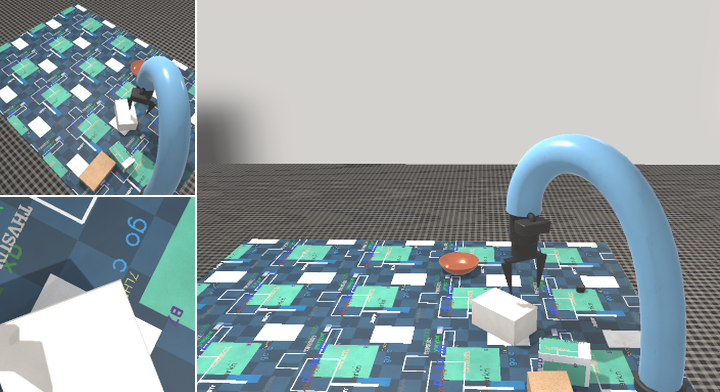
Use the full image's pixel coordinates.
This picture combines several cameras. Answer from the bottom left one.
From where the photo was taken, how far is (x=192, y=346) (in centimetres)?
25.7

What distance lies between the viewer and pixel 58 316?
0.583 feet

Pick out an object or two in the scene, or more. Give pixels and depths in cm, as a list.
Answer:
- box [88,379]: 17.8 cm

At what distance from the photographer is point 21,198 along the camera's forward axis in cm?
24.1

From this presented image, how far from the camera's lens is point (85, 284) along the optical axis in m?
0.245
